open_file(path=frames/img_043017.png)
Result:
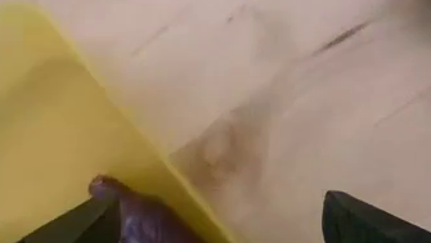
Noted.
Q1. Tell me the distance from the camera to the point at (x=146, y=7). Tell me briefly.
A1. Estimated at 19.0 cm.

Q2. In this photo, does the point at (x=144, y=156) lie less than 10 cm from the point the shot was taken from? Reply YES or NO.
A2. NO

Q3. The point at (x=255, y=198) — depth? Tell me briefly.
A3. About 20.4 cm.

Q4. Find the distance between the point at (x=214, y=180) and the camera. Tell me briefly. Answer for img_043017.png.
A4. 20.0 cm from the camera.

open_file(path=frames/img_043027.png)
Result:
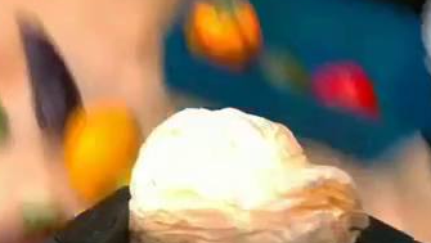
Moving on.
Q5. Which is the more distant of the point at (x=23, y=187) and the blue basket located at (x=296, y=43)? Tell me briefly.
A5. That's the blue basket located at (x=296, y=43).

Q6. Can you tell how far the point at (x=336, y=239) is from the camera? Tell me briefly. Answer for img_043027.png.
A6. Depth: 8.0 cm.

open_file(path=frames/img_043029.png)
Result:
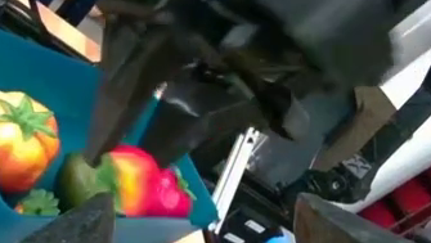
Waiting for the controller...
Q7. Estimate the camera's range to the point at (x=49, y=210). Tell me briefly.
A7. That's 30.2 cm.

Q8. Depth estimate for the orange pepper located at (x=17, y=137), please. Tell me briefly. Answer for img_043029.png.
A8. Around 27.9 cm.

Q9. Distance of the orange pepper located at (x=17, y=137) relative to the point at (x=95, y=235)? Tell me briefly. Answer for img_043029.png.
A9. 22.5 cm or so.

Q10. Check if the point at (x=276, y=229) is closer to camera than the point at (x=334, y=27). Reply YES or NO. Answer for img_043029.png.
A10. NO

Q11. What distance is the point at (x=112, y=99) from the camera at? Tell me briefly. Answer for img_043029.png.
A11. Maybe 18.9 cm.

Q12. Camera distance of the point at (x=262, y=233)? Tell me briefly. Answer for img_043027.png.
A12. The camera is 7.8 cm from the point at (x=262, y=233).

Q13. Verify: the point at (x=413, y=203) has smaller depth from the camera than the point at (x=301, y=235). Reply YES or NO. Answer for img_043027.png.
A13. NO

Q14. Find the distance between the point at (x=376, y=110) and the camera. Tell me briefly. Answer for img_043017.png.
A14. It's 20.7 cm away.

